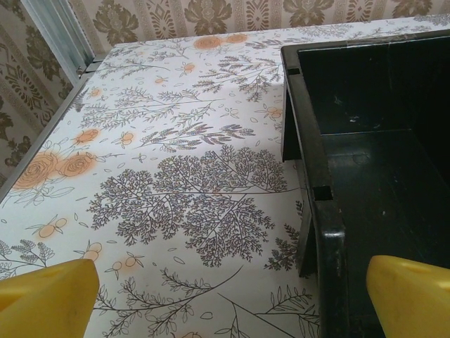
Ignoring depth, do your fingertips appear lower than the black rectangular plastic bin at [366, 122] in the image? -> Yes
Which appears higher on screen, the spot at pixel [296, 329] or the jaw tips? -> The jaw tips
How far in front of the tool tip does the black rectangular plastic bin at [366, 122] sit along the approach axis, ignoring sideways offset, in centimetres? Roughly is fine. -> Approximately 15 cm
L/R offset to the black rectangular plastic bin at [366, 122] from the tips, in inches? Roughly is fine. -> 4 in right
